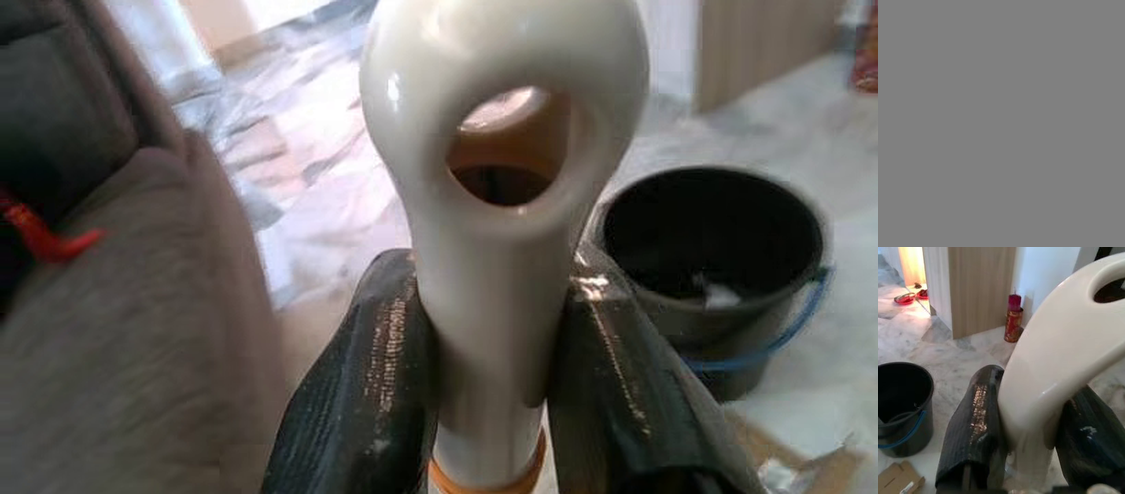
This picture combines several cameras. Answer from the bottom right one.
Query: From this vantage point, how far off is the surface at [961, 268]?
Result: Looks like 44.1 in.
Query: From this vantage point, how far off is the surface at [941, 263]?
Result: Looks like 44.7 in.
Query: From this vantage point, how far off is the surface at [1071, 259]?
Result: Looks like 40.0 in.
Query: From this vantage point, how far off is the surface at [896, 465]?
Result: Looks like 31.2 in.
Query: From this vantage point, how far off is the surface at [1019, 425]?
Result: Looks like 2.6 in.
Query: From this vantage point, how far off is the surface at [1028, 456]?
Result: Looks like 3.0 in.
